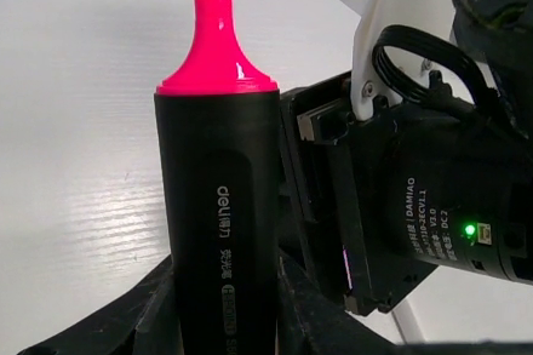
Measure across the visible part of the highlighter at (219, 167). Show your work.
Real span ≈ 2.6 cm
Edge pixels: (162, 173), (279, 161)
Span in pixels = √((279 - 162)² + (173 - 161)²) = 118 px
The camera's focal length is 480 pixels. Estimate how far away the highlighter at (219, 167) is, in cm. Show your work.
Depth = focal length · real span / span in pixels = 480 · 2.6 / 118 = 10.6 cm
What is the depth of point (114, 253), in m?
0.25
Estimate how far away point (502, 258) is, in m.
0.14
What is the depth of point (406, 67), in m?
0.17
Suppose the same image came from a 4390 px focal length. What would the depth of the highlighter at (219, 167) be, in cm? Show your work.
Depth = focal length · real span / span in pixels = 4390 · 2.6 / 118 = 96.7 cm
